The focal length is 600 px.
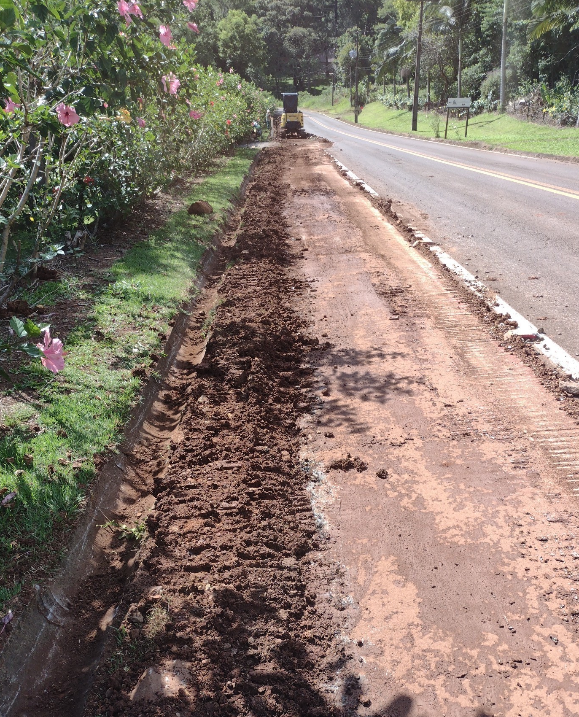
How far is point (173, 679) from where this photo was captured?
2.49 metres

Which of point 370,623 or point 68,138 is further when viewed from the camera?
point 68,138

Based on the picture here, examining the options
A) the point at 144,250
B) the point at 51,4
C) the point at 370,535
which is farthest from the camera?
the point at 144,250

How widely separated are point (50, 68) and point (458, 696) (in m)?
5.25

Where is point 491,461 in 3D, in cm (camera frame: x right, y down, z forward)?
(125, 63, 367)

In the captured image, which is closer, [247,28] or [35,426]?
[35,426]

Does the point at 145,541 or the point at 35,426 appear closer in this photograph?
the point at 145,541

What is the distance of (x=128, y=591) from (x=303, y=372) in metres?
2.48

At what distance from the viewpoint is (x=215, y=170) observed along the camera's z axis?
16.7 metres

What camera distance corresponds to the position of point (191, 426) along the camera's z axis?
4462mm

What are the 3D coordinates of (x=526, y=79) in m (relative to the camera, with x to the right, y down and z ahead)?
(15.40, -18.14, 38.63)

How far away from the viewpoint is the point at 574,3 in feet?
84.5

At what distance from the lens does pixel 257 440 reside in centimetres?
414

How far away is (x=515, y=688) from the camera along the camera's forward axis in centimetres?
234

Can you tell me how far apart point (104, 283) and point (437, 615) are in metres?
5.31

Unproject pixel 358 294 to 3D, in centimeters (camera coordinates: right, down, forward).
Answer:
(78, -73, 674)

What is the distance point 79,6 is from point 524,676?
4542 mm

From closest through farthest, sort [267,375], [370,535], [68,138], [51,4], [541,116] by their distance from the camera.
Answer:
1. [370,535]
2. [51,4]
3. [267,375]
4. [68,138]
5. [541,116]

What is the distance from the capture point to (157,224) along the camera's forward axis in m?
9.79

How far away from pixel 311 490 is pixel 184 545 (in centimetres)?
82

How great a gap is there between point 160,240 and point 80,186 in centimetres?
133

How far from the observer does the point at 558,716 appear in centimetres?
222

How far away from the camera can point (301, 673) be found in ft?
8.21
